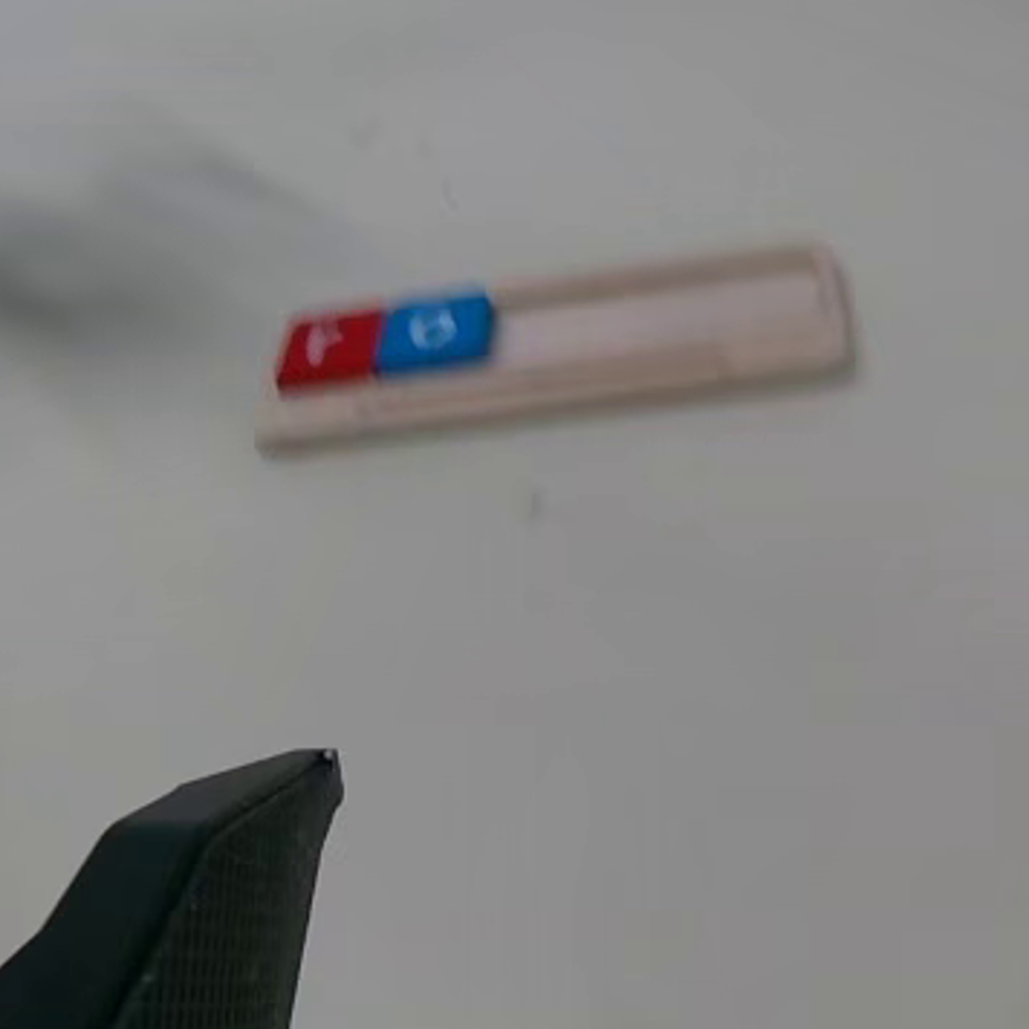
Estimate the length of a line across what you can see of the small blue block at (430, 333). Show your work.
Real size ≈ 3.3 cm
Endpoints: (380, 343), (491, 322)
Size in pixels = sqrt((491 - 380)^2 + (343 - 322)^2) = 113 px
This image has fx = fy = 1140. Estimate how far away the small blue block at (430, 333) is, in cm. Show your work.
Depth = focal length * real size / size in pixels = 1140 * 3.3 / 113 = 33.3 cm
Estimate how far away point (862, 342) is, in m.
0.292
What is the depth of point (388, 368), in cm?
31.8
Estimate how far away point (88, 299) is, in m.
0.377
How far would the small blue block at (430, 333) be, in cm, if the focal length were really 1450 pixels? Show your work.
Depth = focal length * real size / size in pixels = 1450 * 3.3 / 113 = 42.3 cm
